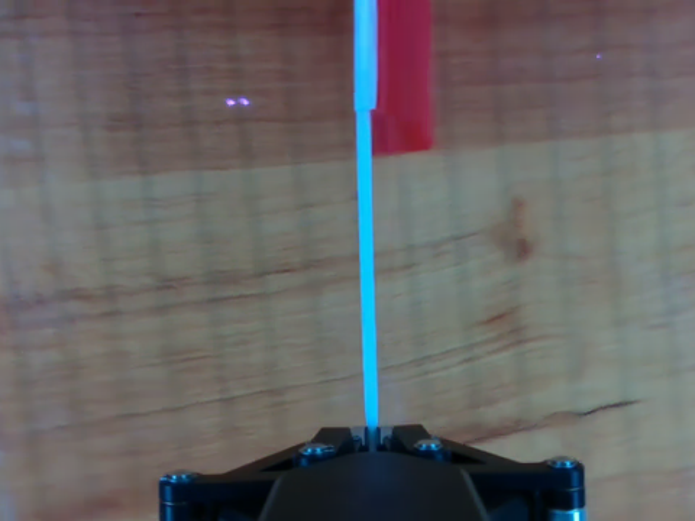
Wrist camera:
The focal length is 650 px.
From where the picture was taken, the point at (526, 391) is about 518 mm away.
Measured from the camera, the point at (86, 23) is 513 mm away.
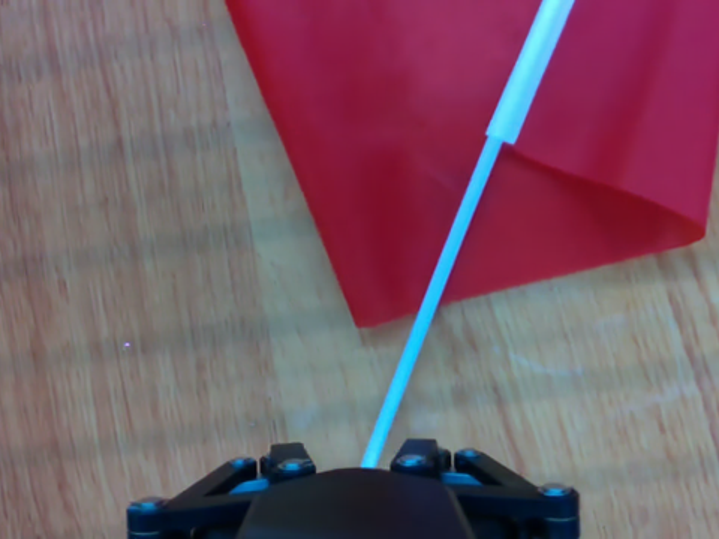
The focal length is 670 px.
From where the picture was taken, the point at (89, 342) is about 283 mm away.
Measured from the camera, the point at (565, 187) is 261 mm away.
